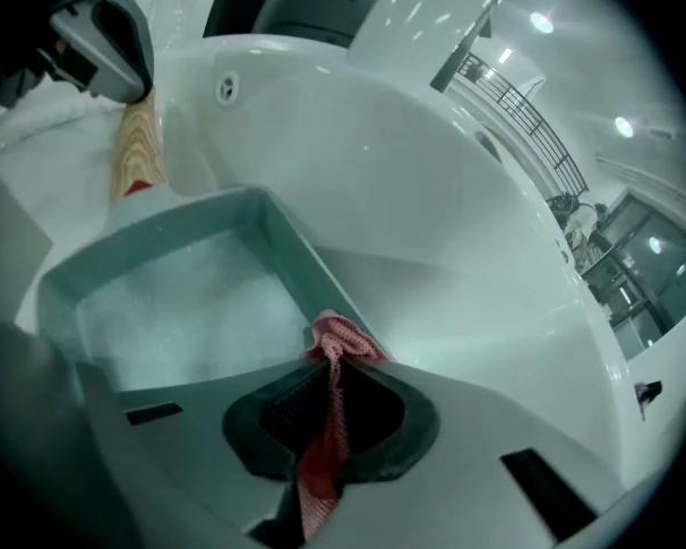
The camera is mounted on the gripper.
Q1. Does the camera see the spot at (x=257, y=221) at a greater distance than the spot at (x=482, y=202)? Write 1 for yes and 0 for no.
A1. 1

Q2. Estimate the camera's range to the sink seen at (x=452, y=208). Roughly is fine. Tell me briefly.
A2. The camera is 75 millimetres from the sink seen at (x=452, y=208).

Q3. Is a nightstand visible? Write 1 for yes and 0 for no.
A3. 0

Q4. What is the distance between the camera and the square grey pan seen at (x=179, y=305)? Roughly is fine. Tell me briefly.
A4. Roughly 77 millimetres.

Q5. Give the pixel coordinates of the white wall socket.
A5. I don't see any white wall socket in this image.

